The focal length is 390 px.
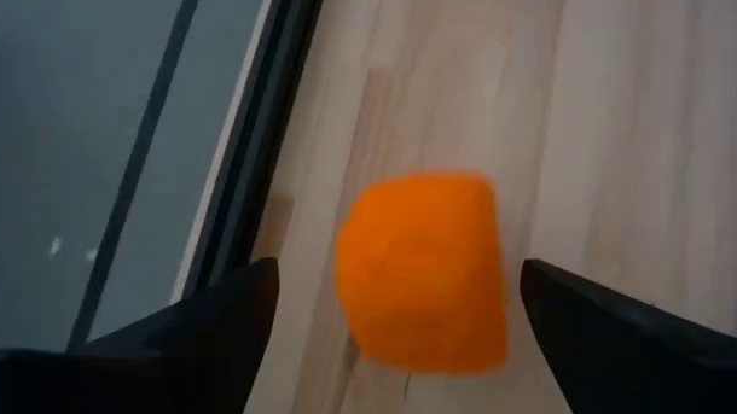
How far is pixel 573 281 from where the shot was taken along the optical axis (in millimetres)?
87

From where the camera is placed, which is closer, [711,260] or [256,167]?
[711,260]

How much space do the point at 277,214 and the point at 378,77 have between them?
0.086 metres

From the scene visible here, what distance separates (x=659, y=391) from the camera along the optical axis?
63 mm

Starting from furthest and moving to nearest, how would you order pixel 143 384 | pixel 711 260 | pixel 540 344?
pixel 711 260
pixel 540 344
pixel 143 384

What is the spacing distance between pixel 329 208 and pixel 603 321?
0.133 metres

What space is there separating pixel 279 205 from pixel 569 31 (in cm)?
15.9

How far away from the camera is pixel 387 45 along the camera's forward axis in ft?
0.666

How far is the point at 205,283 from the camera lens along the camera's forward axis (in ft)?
0.583

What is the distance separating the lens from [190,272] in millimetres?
182

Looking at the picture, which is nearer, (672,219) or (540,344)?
(540,344)

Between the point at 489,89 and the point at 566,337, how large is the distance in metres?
0.128

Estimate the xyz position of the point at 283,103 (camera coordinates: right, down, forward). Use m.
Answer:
(-0.044, -0.054, 0.205)

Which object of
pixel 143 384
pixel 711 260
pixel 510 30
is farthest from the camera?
pixel 510 30

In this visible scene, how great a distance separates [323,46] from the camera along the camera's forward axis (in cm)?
21.3

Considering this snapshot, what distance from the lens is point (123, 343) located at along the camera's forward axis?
61 millimetres

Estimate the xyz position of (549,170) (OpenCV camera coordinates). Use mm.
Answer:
(77, -15, 166)

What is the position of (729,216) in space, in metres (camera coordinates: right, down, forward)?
(0.136, 0.004, 0.144)

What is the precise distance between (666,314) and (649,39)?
0.148 m

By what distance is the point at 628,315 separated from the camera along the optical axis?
0.233 feet

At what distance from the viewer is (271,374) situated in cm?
17.9

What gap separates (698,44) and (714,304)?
4.19 inches
